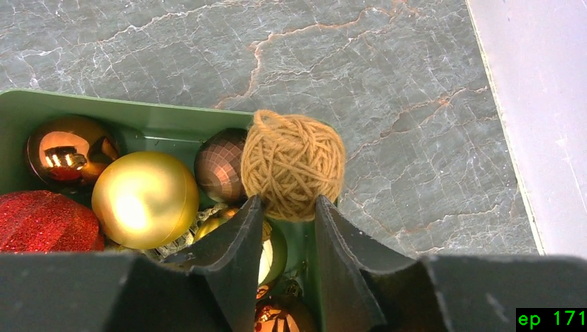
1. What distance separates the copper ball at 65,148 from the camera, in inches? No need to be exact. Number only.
6
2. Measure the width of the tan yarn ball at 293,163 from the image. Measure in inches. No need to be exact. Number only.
2
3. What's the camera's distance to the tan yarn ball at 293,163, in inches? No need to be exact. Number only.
5
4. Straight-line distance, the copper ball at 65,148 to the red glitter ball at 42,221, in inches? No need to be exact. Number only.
2
